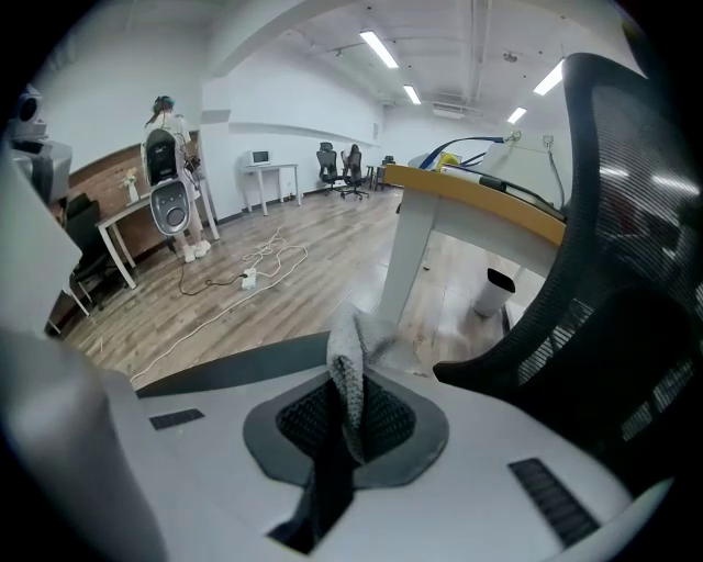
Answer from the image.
estimated depth of the cloth at pixel (348, 368) ... 8.8cm
the point at (202, 338) range from camera ... 72.5cm
depth to the point at (277, 231) ... 186.1cm
the point at (343, 274) range from camera ... 127.7cm
more remote of the point at (433, 348) and the point at (497, 202) ... the point at (433, 348)
